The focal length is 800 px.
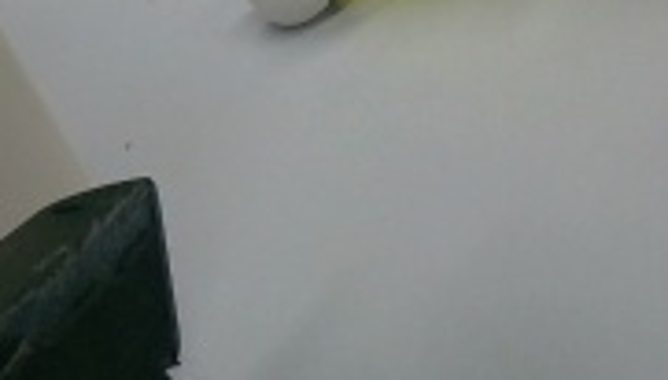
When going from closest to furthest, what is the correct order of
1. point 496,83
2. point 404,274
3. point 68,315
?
point 68,315 < point 404,274 < point 496,83

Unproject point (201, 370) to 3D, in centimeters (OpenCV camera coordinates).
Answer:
(-2.6, 3.7, 16.6)

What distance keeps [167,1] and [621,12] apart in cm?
15.3

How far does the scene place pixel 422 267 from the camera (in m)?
0.172

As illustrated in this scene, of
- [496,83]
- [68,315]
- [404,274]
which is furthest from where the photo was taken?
[496,83]

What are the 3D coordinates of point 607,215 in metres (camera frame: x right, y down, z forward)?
(0.060, 0.006, 0.170)

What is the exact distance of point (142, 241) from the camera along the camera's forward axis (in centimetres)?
9.4

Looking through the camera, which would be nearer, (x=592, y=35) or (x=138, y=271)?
(x=138, y=271)

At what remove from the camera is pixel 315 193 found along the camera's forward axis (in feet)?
0.649

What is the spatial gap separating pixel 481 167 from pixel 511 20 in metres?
0.065

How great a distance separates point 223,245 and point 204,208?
0.050ft

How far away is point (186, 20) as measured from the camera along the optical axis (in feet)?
0.906

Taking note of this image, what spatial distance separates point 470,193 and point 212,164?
0.071 m

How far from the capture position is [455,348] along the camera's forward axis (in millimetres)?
154

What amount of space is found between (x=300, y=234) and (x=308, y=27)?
90 millimetres

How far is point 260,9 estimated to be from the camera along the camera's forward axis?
25.5 cm

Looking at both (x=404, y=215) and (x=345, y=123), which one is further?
(x=345, y=123)

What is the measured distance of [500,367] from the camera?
0.149 meters

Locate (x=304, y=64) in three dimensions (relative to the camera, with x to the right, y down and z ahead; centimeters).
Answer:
(-0.7, -3.6, 24.1)

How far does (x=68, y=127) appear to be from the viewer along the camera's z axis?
9.64 inches

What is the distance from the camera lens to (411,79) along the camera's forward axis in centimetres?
22.4

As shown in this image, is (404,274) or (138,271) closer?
(138,271)
